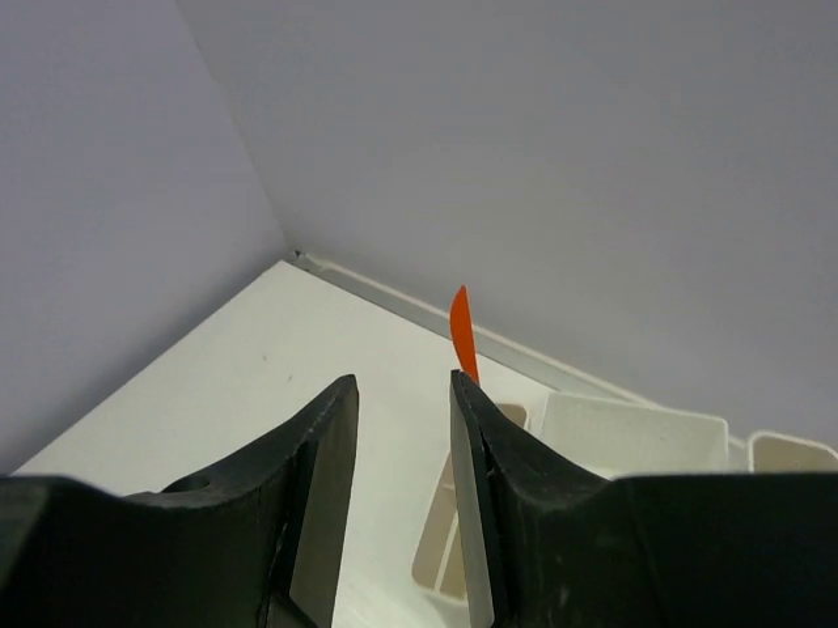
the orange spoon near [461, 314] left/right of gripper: right
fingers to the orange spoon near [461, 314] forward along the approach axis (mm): 133
